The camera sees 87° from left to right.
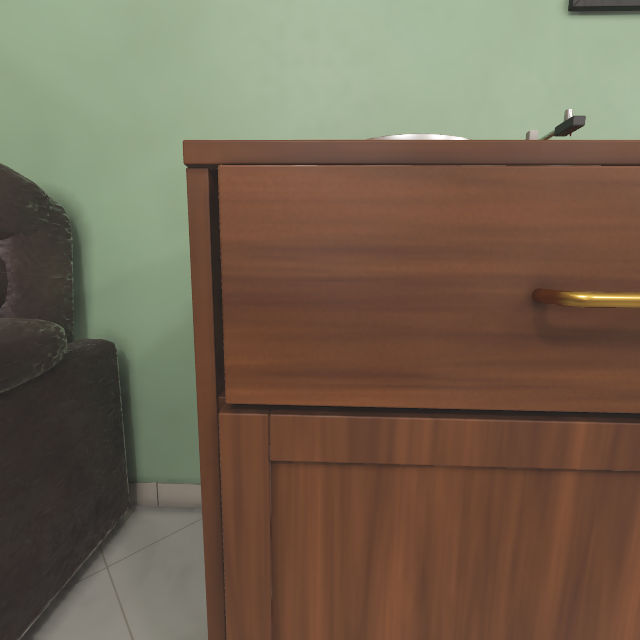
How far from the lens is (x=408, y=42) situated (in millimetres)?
800

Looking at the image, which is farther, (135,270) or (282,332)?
(135,270)

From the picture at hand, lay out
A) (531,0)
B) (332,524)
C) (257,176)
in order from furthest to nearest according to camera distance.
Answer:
1. (531,0)
2. (332,524)
3. (257,176)

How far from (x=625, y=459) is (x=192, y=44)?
109.7cm

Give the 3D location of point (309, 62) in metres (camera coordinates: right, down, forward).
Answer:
(-0.025, -0.622, 0.813)

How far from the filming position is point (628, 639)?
289 mm

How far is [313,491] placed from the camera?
277 mm

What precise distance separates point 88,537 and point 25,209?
0.75 metres

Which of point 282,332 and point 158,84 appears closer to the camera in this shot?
point 282,332

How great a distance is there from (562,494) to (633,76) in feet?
3.42

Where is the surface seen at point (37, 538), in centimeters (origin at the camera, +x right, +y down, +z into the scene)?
(-54.1, 41.9, 64.5)

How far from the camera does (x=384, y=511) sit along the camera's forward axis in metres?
0.28

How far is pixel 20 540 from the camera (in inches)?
23.98

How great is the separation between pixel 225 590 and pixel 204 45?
105.8 cm

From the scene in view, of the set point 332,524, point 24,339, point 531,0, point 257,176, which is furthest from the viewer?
point 531,0

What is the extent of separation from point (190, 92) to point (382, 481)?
96.4 centimetres

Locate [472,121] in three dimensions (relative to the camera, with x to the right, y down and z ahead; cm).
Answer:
(37.2, -48.5, 82.2)

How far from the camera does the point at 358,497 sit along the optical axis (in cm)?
27.7

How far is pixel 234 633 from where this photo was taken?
11.52 inches

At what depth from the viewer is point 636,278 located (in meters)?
0.24

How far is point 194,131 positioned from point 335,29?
416mm

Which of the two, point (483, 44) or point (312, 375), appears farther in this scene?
point (483, 44)

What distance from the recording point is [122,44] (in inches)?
32.28
